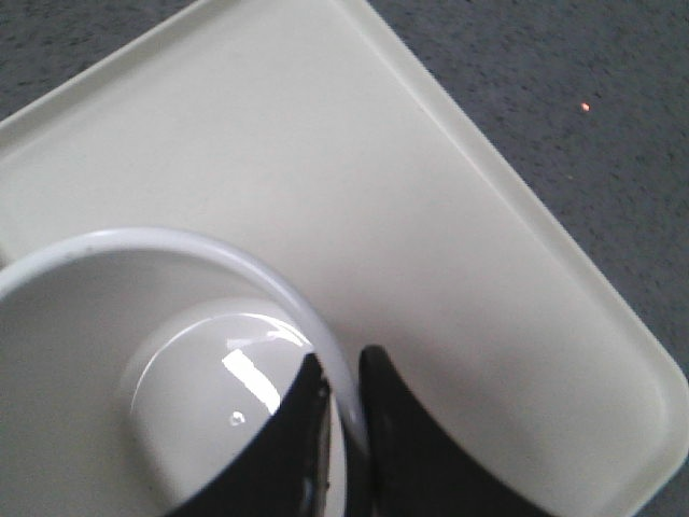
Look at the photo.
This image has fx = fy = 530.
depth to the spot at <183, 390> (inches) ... 6.6
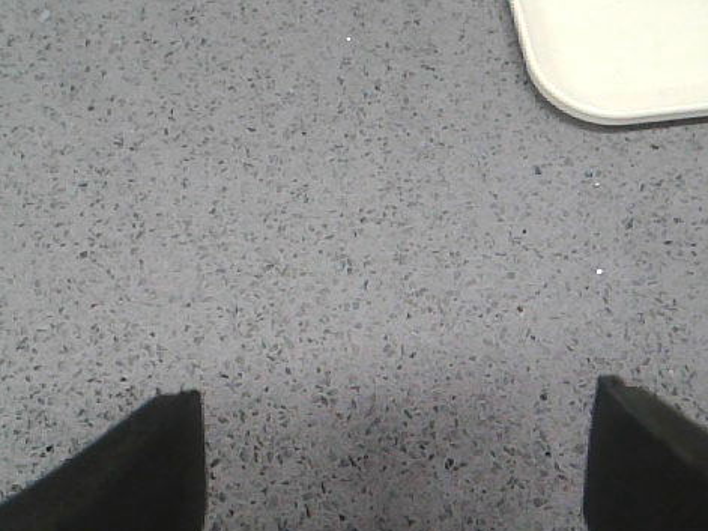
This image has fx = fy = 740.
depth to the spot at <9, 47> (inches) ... 12.3
